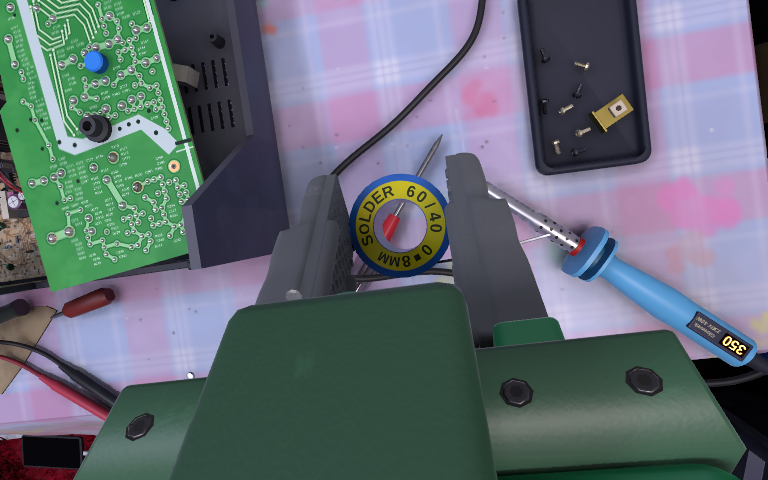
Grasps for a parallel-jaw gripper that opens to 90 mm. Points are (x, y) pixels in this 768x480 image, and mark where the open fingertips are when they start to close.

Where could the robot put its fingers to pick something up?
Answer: [[51, 128], [146, 131]]

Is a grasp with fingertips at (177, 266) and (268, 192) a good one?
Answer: Yes

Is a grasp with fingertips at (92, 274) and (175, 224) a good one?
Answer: No

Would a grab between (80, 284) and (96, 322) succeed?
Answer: Yes

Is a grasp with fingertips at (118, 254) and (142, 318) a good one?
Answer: No

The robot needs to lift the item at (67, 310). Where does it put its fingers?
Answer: [[76, 284], [92, 326]]

